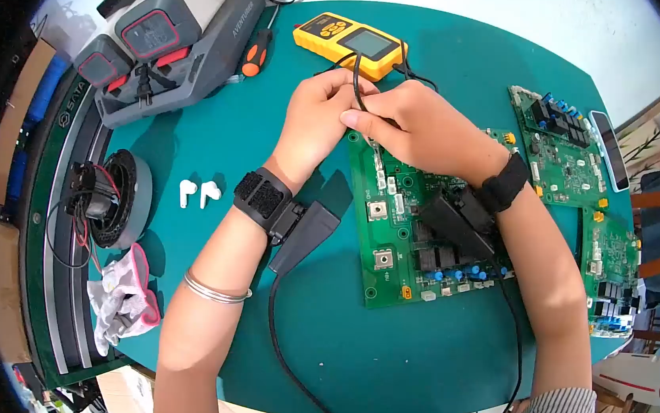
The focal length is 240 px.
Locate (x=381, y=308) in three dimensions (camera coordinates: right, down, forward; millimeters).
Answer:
(47, 93, 207)

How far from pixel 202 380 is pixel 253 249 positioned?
0.13 m

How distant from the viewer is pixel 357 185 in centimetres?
23.1

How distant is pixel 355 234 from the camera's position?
0.731 ft

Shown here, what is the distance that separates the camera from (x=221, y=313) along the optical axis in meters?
0.18

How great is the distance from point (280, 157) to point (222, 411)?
31.97 inches

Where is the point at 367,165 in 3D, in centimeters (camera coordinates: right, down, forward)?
(3.6, -4.0, 23.4)

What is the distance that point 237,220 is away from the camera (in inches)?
7.06

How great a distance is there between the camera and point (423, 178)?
22.7cm

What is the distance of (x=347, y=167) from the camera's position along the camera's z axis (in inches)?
9.33

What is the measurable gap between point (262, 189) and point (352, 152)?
0.10 metres

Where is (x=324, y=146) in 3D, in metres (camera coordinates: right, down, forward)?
(-0.005, -0.047, 0.189)

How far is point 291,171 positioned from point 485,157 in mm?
149

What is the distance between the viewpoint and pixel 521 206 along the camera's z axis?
155 millimetres

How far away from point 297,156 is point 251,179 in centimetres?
3.9

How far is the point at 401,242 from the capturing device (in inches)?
8.55

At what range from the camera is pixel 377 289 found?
0.689 ft
